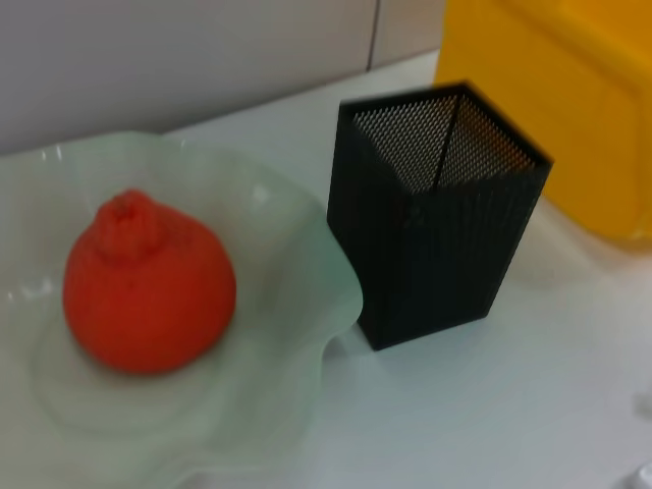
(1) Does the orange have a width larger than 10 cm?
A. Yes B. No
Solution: B
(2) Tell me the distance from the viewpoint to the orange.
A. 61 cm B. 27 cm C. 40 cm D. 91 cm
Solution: B
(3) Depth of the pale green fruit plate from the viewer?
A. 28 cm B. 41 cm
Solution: A
